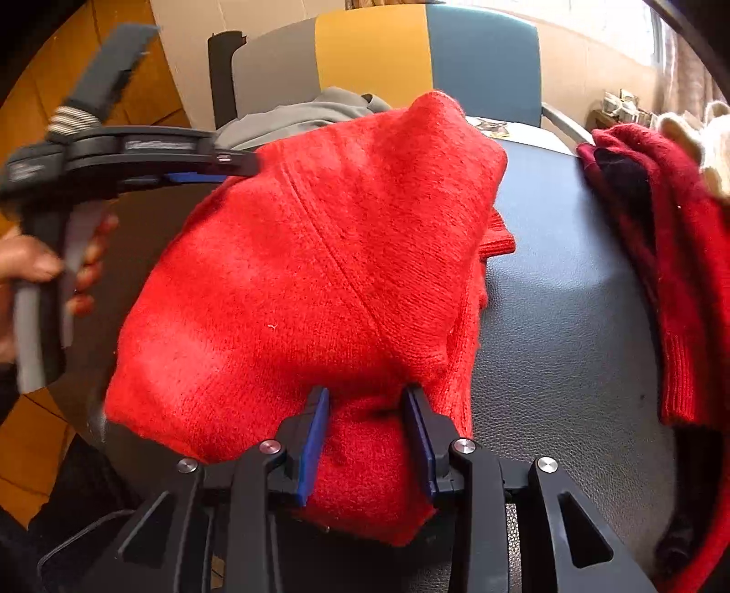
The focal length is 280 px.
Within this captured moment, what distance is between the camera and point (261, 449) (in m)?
0.070

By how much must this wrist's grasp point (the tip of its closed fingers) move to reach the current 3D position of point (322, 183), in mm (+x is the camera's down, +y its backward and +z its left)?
(-106, -3, 23)

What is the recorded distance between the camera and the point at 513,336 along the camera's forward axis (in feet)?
0.477

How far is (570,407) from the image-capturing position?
11.4cm

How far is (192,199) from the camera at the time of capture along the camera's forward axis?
0.336 metres

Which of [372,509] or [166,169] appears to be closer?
[372,509]

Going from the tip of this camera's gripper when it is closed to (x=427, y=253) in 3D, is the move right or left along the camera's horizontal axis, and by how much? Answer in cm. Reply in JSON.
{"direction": "right", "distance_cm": 2.3}

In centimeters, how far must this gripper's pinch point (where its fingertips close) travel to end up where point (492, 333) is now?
8.0

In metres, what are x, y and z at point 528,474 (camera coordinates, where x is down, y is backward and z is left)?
(0.046, -0.062, -0.048)

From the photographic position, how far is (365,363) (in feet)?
0.345

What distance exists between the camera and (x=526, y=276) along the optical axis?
170 millimetres

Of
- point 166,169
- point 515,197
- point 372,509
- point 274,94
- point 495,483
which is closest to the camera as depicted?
point 495,483

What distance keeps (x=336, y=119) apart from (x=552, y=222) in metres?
0.639

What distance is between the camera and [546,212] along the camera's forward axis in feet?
0.693

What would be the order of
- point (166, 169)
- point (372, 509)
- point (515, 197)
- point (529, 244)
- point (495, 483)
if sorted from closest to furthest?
point (495, 483) < point (372, 509) < point (166, 169) < point (529, 244) < point (515, 197)

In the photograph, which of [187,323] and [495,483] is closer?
[495,483]

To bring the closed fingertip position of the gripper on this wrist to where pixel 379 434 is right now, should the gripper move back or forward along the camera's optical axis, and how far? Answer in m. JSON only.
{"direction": "back", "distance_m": 0.024}

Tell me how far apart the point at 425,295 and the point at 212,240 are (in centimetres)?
12.0

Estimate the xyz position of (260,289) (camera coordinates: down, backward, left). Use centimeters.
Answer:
(-1.3, -12.1, 4.7)

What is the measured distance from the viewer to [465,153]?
0.112 metres

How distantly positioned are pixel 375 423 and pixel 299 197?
11.3 centimetres

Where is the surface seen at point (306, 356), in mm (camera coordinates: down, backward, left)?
(15, -109, 23)

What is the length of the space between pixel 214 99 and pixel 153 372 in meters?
1.282

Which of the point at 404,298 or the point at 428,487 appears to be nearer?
the point at 428,487

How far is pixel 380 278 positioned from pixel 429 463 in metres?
0.070

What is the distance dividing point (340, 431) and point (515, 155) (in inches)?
15.17

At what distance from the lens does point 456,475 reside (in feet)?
0.216
